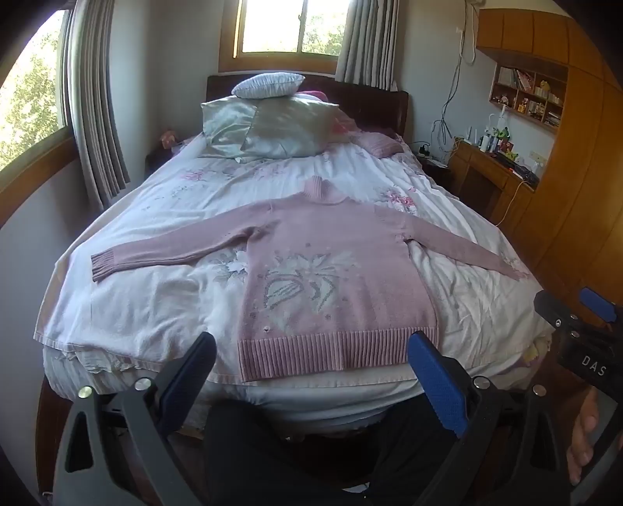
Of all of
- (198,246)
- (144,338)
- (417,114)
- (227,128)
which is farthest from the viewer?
(417,114)

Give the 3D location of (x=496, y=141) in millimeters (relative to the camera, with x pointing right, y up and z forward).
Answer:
(2095, 1402, 1835)

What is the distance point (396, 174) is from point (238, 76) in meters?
1.594

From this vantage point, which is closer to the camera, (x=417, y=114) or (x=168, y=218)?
(x=168, y=218)

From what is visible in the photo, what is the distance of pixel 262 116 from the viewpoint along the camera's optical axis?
104.6 cm

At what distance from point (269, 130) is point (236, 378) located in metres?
1.109

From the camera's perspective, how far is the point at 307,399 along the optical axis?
0.419m

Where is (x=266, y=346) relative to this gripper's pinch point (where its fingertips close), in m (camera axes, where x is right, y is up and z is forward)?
(-0.084, -0.117, 0.290)

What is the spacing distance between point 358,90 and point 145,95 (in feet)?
6.119

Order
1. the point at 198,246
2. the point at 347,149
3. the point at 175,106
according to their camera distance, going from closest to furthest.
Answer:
1. the point at 198,246
2. the point at 347,149
3. the point at 175,106

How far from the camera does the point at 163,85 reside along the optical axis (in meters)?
1.435

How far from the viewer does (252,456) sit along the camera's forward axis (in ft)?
0.942

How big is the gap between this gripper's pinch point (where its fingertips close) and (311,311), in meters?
0.348

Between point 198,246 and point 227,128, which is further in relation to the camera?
point 227,128

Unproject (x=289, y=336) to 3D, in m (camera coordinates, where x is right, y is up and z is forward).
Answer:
(-0.043, -0.136, 0.434)

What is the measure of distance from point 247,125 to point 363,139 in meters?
0.747

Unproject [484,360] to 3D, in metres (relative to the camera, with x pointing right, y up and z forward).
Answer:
(0.441, -0.247, 0.459)

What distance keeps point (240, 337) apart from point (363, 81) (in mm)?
2161

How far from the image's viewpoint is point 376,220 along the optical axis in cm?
73.0

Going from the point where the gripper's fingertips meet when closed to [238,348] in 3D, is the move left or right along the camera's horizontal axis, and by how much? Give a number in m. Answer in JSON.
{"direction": "left", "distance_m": 0.138}

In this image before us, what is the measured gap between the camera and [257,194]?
31.45 inches

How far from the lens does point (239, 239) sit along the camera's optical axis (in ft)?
2.013

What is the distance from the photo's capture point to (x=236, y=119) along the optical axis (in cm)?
105.8

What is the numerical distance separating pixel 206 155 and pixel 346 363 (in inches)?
46.02

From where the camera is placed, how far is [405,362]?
454 millimetres

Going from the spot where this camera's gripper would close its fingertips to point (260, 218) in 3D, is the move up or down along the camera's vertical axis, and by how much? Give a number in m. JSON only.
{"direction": "up", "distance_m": 0.168}
